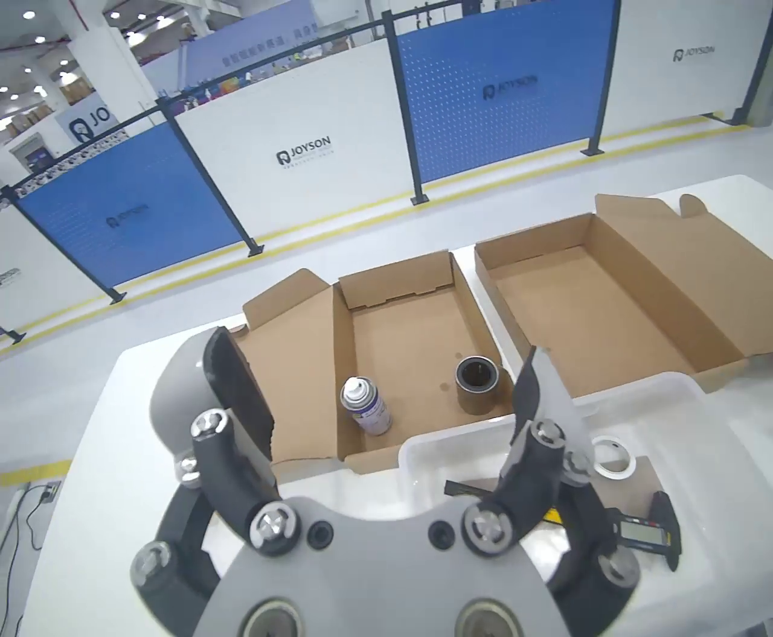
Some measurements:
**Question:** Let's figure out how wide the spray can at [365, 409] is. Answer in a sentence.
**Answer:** I'd put it at 1.7 inches.

